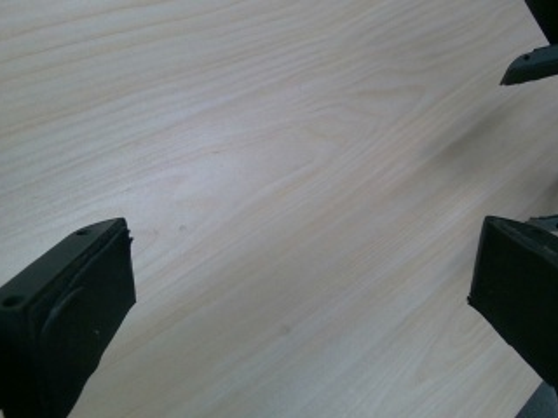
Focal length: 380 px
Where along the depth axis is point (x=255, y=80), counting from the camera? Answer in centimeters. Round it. I'd estimate 25cm.
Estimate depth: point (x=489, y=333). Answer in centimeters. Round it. 28cm, roughly.
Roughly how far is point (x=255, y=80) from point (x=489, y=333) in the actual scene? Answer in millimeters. 246mm or so.
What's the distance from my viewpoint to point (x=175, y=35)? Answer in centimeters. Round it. Roughly 24cm from the viewpoint.
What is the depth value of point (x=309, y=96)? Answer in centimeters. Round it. The camera is 27cm from point (x=309, y=96).
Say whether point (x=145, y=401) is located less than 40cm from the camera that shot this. Yes
